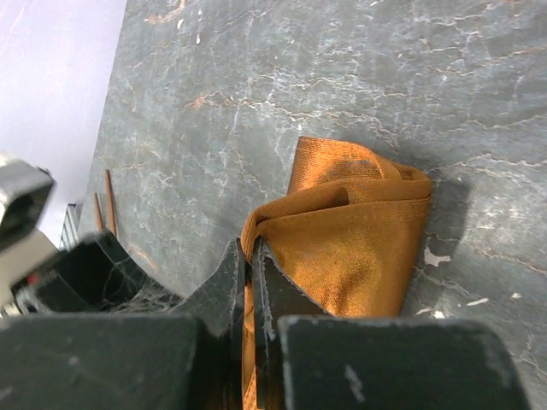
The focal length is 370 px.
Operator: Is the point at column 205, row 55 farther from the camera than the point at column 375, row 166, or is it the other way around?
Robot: point at column 205, row 55
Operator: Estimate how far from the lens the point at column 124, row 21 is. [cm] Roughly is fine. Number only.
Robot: 48
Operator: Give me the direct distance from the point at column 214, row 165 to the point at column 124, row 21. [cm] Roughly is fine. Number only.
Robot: 32
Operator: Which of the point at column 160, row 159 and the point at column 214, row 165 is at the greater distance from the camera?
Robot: point at column 160, row 159
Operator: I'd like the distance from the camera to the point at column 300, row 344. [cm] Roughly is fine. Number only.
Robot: 3
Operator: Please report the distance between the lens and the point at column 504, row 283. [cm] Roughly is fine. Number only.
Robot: 14
